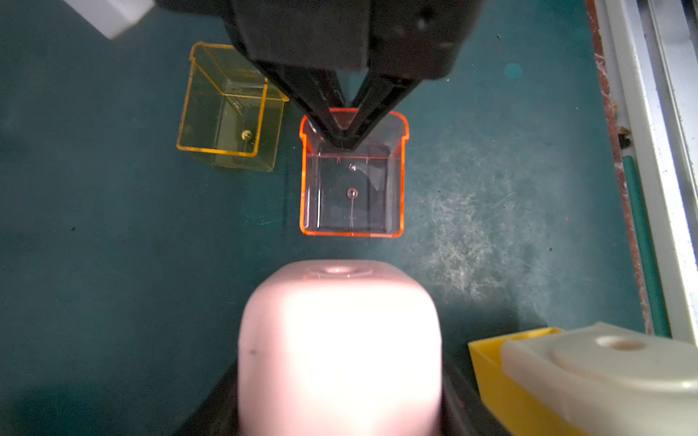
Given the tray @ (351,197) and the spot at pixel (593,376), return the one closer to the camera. spot at pixel (593,376)
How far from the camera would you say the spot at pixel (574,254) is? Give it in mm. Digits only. 140
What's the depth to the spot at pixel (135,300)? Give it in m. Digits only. 0.144
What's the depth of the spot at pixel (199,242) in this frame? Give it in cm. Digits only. 14.8
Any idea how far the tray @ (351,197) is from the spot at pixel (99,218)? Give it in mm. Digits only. 158
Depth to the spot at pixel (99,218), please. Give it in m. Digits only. 0.153
